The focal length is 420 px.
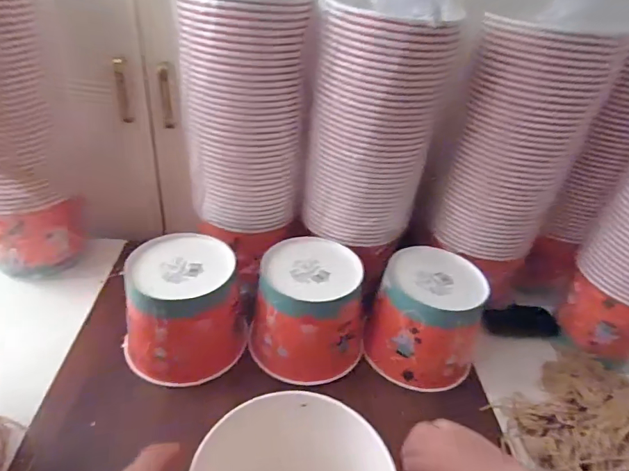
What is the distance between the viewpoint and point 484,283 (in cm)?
56.1

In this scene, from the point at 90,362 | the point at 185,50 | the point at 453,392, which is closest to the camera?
the point at 185,50

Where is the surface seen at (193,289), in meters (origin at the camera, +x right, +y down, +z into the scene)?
(-0.146, 0.065, 0.505)

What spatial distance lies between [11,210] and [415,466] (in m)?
0.621

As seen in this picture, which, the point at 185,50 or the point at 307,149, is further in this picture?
the point at 307,149

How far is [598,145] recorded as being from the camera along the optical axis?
595 mm

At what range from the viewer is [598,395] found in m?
0.552

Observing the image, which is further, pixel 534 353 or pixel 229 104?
pixel 534 353

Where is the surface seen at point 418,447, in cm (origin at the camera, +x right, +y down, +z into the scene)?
(11.1, 22.7, 45.2)

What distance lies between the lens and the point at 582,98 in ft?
1.637

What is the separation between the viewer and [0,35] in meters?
0.503

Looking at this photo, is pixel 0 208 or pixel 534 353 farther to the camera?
pixel 534 353

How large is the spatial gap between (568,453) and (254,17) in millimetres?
612

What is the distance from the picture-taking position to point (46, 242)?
0.636m

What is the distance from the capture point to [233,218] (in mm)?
611

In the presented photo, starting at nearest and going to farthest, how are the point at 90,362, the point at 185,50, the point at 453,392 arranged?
1. the point at 185,50
2. the point at 90,362
3. the point at 453,392

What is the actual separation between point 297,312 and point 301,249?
0.326ft

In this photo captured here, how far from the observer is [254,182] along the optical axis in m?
0.589

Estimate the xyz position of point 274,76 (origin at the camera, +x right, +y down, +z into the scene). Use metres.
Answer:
(-0.049, -0.193, 0.510)

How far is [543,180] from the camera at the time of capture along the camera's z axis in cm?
55.5

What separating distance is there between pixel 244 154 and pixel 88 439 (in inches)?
15.28

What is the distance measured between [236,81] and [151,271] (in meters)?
0.253

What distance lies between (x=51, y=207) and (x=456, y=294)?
1.935ft
